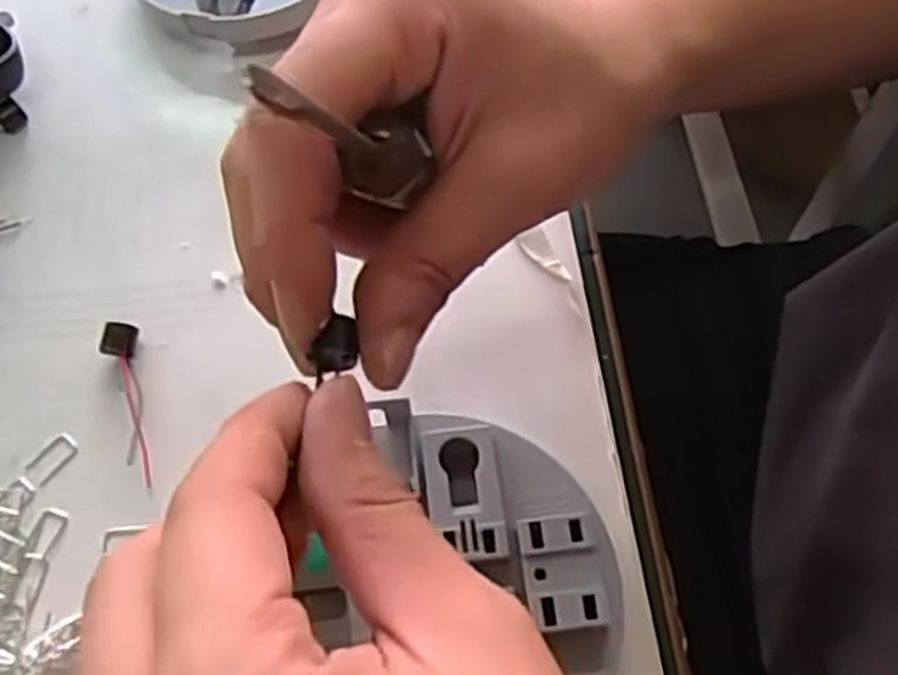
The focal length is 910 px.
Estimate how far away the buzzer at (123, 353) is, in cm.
29.5
